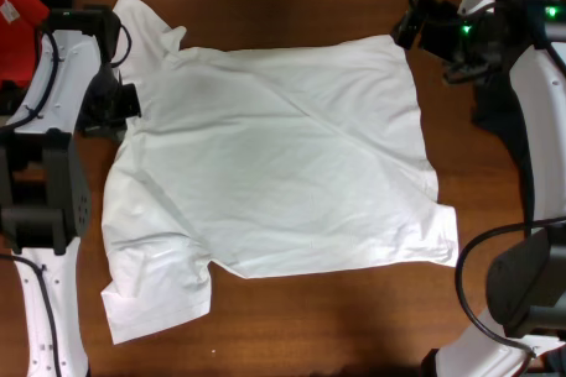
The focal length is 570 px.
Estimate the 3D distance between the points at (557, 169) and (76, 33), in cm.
53.5
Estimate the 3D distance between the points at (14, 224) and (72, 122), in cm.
12.5
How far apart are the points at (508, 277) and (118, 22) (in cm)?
61.7
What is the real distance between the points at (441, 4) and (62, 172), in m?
0.488
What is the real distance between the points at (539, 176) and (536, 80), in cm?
8.7
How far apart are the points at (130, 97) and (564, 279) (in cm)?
62.7
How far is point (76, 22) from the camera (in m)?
0.703
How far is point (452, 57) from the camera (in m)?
0.705
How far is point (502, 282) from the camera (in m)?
0.509
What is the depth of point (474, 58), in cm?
66.9
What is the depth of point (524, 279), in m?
0.469
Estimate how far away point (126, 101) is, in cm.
87.0
